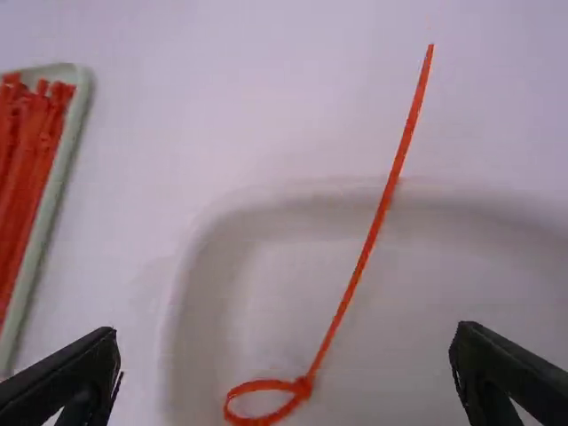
Prompt: Ignoring left and right, is the pale green tray at (x=67, y=73) up or down from the shallow white dish at (x=462, y=252) in the picture?
Response: Up.

Prompt: Is the shallow white dish at (x=462, y=252) to the right or left of the gripper in the image?
Response: Right.

Prompt: If someone dragged the pale green tray at (x=67, y=73) to the shallow white dish at (x=462, y=252), would that drag bring the object closer to the camera or farther from it?
Response: Closer.

Prompt: Say left or right: where is the gripper relative to the pale green tray at (x=67, y=73) in the picture?
Response: Right.

